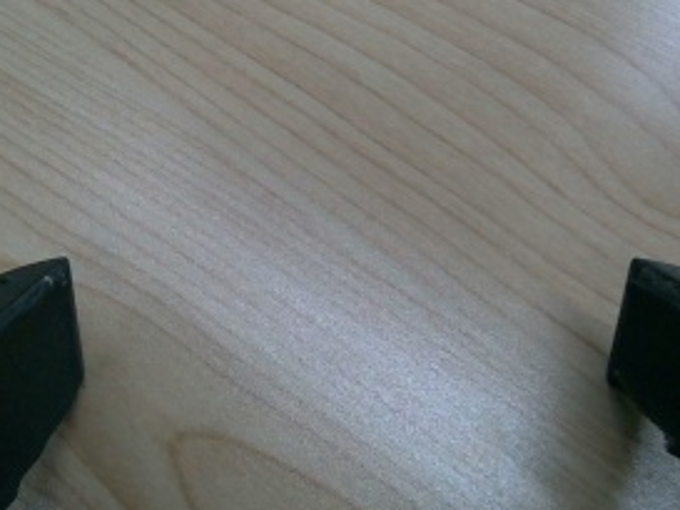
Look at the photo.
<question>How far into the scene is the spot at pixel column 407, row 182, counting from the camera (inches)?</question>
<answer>4.6</answer>
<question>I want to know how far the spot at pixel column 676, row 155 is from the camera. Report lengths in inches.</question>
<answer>4.9</answer>
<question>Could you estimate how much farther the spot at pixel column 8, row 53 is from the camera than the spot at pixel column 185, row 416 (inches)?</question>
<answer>1.3</answer>
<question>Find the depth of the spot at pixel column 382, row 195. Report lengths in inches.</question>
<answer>4.5</answer>
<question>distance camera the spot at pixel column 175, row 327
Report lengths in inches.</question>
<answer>3.9</answer>
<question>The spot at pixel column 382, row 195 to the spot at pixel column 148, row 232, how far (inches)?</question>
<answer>1.9</answer>
